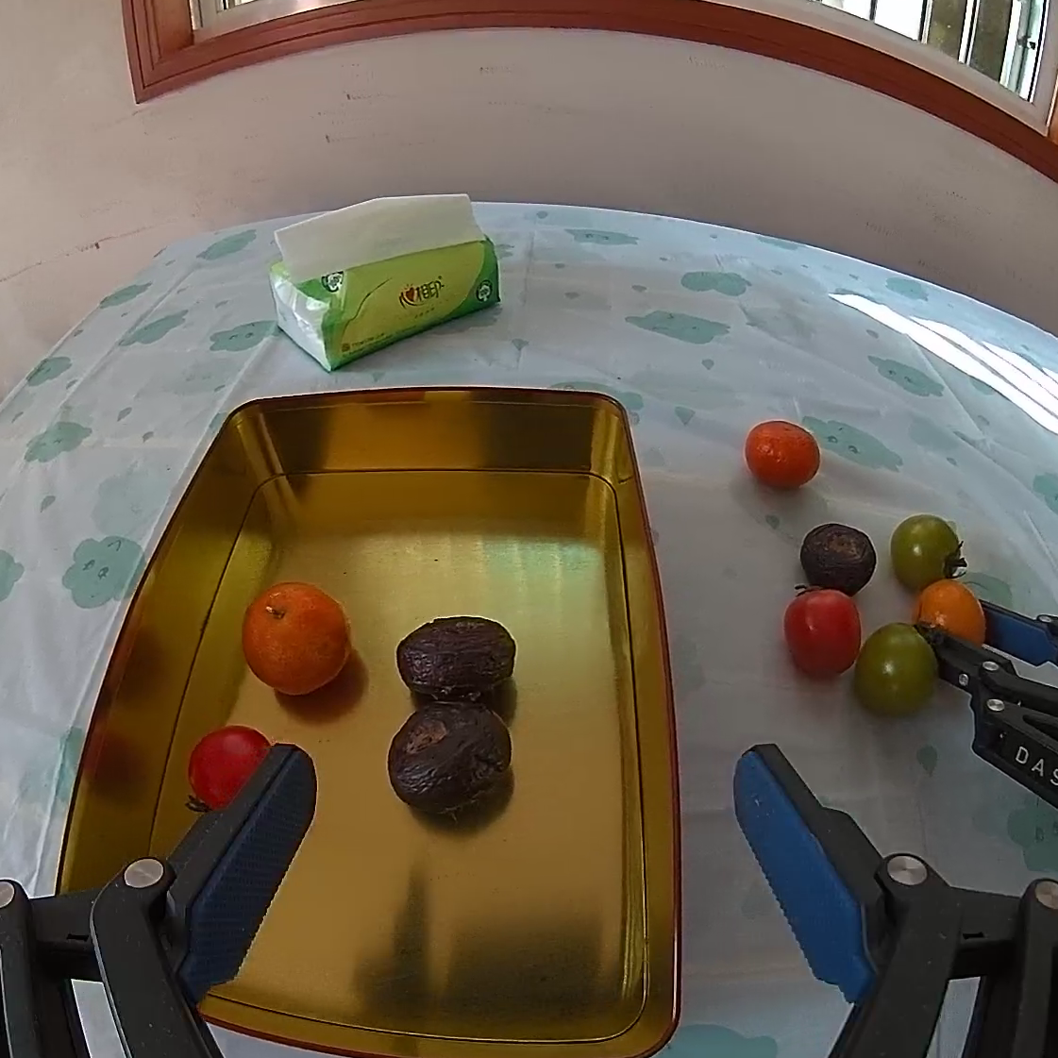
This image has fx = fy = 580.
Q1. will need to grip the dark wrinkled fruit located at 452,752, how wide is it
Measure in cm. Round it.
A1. 4 centimetres

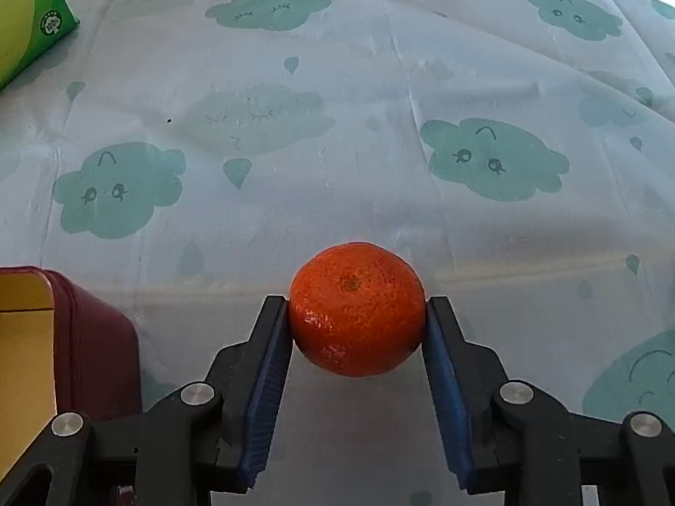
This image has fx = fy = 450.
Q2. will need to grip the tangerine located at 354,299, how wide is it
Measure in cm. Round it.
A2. 3 centimetres

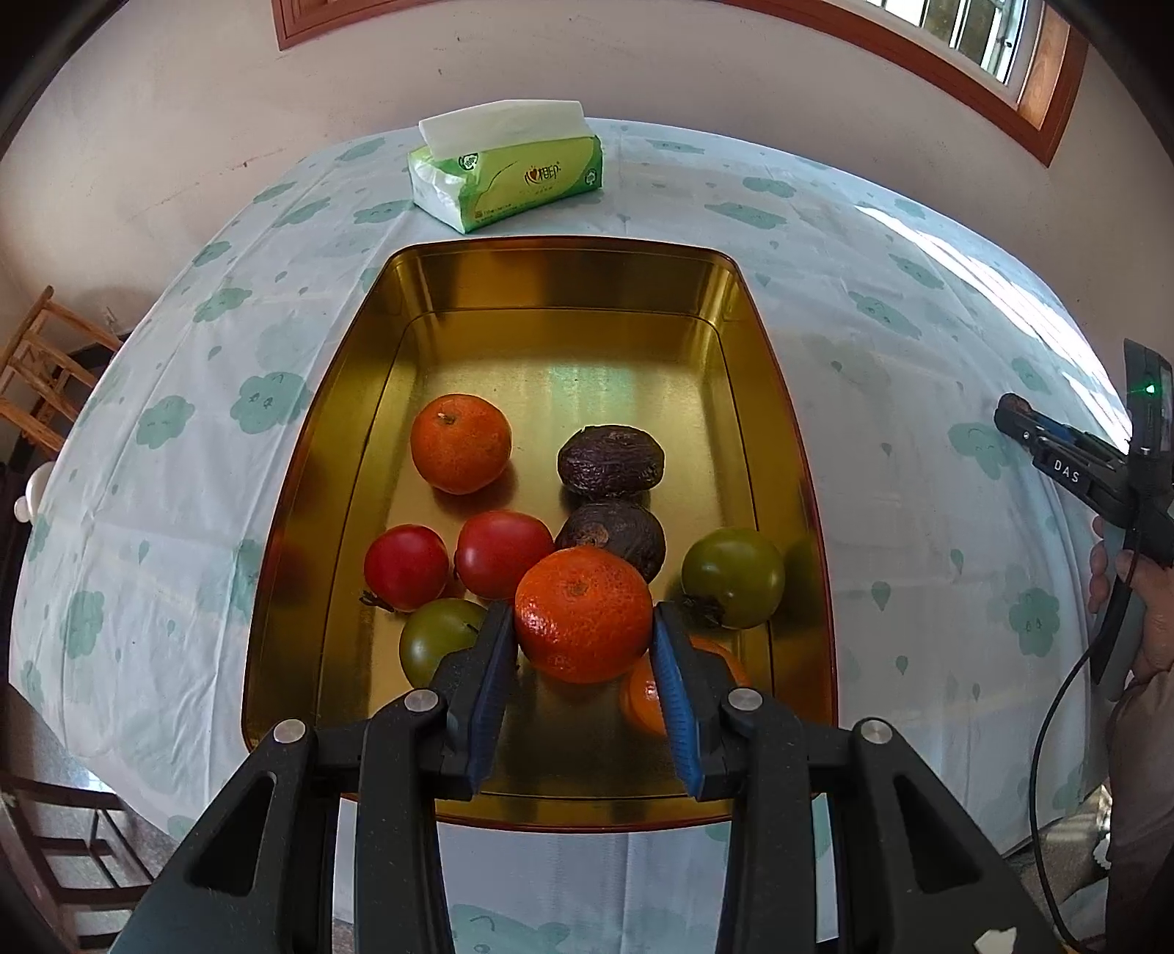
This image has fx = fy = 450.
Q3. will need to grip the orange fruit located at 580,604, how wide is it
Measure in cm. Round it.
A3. 3 centimetres

